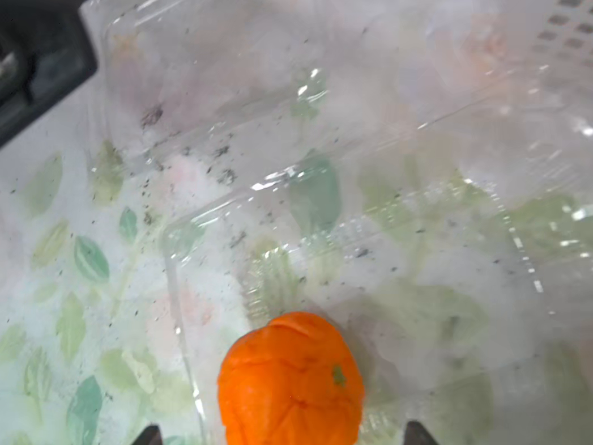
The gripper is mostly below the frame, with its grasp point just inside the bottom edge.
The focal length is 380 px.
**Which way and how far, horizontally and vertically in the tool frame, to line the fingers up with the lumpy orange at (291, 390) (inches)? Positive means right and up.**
0.1, -1.1

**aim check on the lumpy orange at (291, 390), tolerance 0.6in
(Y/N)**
N

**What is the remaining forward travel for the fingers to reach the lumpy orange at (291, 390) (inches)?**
1.6

